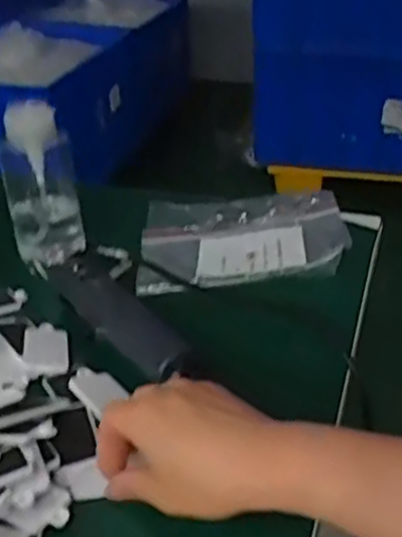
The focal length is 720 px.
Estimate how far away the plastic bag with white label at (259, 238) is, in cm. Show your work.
Opposite edges: (140, 248), (350, 234)
Real size ≈ 20.8 cm
Size in pixels = sqrt((350 - 140)^2 + (248 - 234)^2) = 210 px
Distance from the camera = focal length * real size / size in pixels = 720 * 20.8 / 210 = 71.3 cm
